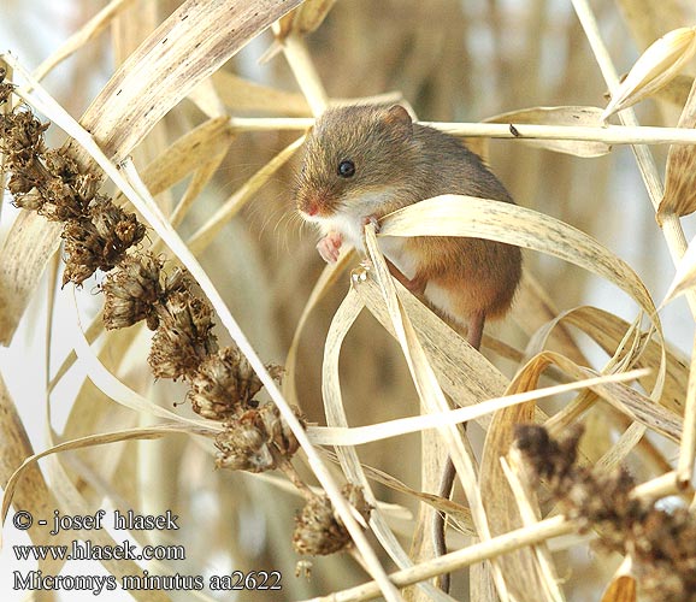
the harvest mouse located at x=394, y=181 range from camera: 34.7 centimeters
range to the curled dry leaf located at x=561, y=121: 30.5 centimeters
the curled dry leaf located at x=561, y=121 ↔ the harvest mouse located at x=394, y=181 distance: 5.4 centimeters
measured distance the spot at x=683, y=184 to the spot at x=497, y=264: 6.7 centimeters
depth to the spot at x=369, y=116: 35.2 centimeters
the spot at x=497, y=264 z-depth: 33.0 centimeters
estimated depth of the spot at x=114, y=314: 24.7 centimeters
